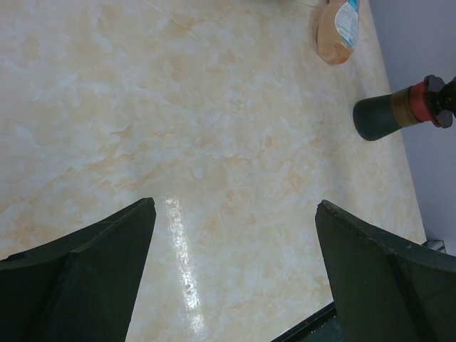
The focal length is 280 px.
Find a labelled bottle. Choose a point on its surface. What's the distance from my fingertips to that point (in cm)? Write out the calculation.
Where the fingertips would meet: at (233, 207), depth ≈ 14.9 cm
Labelled bottle: at (338, 28), depth ≈ 50.1 cm
Forward = object depth − fingertip depth = 50.1 − 14.9 = 35.2 cm
Right of the fingertips ≈ 19.3 cm
Down from the fingertips ≈ -28.0 cm
Straight-line distance = √(forward² + right² + down²) = √(35.2² + 19.3² + (-28.0)²) = 48.9 cm
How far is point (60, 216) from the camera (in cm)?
27.1
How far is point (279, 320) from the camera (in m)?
0.391
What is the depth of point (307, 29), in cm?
53.2
